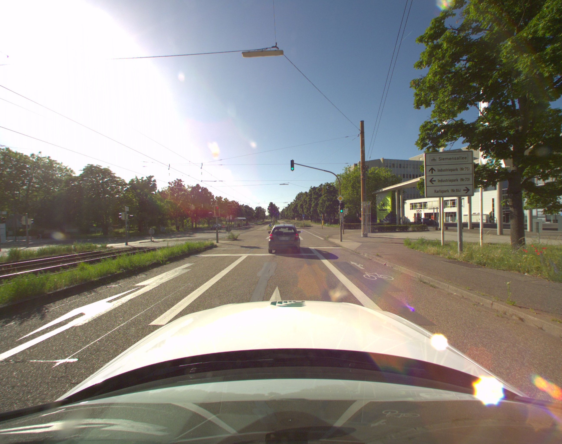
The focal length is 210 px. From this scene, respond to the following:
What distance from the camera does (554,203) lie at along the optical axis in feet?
30.4

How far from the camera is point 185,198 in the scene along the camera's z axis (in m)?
55.6

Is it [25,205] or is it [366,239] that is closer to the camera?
[366,239]

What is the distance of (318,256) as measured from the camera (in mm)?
9773

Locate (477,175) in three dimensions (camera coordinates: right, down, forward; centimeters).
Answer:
(935, -217, 1023)

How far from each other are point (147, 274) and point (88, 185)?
4085 centimetres

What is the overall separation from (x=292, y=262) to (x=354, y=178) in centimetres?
4774

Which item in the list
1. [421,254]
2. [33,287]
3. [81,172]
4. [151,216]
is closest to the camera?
[33,287]

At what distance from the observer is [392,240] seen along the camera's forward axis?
16371 millimetres

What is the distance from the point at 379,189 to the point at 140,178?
50.4 meters

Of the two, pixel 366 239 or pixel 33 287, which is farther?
pixel 366 239

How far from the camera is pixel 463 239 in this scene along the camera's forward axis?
17.6 m

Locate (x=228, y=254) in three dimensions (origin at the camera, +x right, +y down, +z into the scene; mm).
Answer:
(-2880, 1705, 10807)

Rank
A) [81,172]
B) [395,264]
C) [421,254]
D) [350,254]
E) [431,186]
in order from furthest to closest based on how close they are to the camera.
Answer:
[81,172]
[350,254]
[421,254]
[431,186]
[395,264]

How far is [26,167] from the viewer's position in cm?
3917

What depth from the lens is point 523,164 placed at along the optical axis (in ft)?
27.5

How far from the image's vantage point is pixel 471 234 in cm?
2345

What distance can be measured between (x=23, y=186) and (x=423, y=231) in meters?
67.3

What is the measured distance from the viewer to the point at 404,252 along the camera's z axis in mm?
9838

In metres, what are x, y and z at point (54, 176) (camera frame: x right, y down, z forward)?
(-46.44, -8.79, 42.30)

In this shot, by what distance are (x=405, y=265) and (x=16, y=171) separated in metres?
63.3

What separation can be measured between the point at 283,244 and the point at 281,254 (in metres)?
0.56

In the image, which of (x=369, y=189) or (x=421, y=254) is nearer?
(x=421, y=254)
